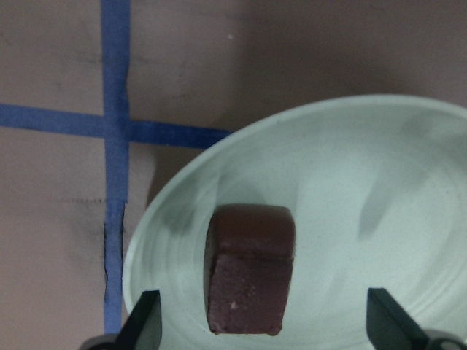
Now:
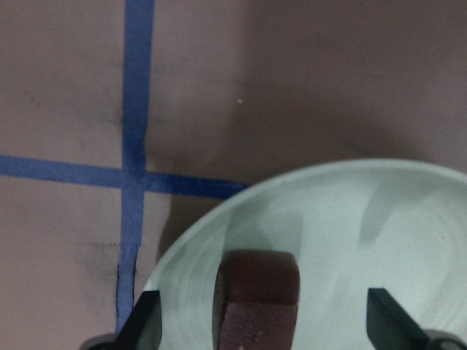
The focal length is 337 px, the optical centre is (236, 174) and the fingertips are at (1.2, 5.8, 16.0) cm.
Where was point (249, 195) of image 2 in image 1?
[241, 137]
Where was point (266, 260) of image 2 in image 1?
[259, 211]
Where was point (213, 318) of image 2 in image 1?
[204, 275]
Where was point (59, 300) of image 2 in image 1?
[44, 262]
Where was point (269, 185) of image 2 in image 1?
[262, 124]
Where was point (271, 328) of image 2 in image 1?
[265, 282]
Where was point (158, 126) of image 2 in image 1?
[141, 66]
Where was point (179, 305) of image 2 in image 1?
[170, 265]
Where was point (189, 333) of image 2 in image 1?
[181, 295]
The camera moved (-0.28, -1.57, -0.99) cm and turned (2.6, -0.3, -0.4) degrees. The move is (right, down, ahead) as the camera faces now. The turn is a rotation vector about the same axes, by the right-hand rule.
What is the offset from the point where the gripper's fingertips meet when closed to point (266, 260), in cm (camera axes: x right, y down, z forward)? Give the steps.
Match in image 1: (259, 211)
Lens distortion: small
Corrected for the turn = (259, 211) rotated by (-2.6, 0.3, 0.4) degrees = (261, 227)
Parallax in y = 227 - 260 = -33 px
Pixels from centre = 227 - 174 = 53 px
Depth = (focal length * move down - pixels from centre * move ahead) / parallax = (337 * (-1.57) - 53 * (-0.99)) / (-33) = (-529.09 - (-52.47)) / (-33) = -476.62 / (-33) = 14.4 cm
Right of the camera = (x - centre x) * depth / focal length = (266 - 236) * 14.4 / 337 = 1.3 cm
Down from the camera = (y - centre y) * depth / focal length = (260 - 174) * 14.4 / 337 = 3.7 cm
Offset = (right, down, depth) - fingertips = (1.3, 3.7, 14.4) - (1.2, 5.8, 16.0) = (0.1, -2.1, -1.6) cm
Would the fingertips close on that exact spot? no
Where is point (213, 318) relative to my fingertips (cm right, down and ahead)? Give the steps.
Match in image 1: (204, 275)
Lens distortion: small
Corrected for the turn = (204, 275) rotated by (-2.6, 0.3, 0.4) degrees = (205, 292)
Parallax in y = 292 - 318 = -26 px
Pixels from centre = 292 - 174 = 118 px
Depth = (focal length * move down - pixels from centre * move ahead) / parallax = (337 * (-1.57) - 118 * (-0.99)) / (-26) = (-529.09 - (-116.82)) / (-26) = -412.27 / (-26) = 15.9 cm
Right of the camera = (x - centre x) * depth / focal length = (213 - 236) * 15.9 / 337 = -1.1 cm
Down from the camera = (y - centre y) * depth / focal length = (318 - 174) * 15.9 / 337 = 6.8 cm
Offset = (right, down, depth) - fingertips = (-1.1, 6.8, 15.9) - (1.2, 5.8, 16.0) = (-2.3, 1.0, -0.1) cm
Would the fingertips close on that exact spot? maybe
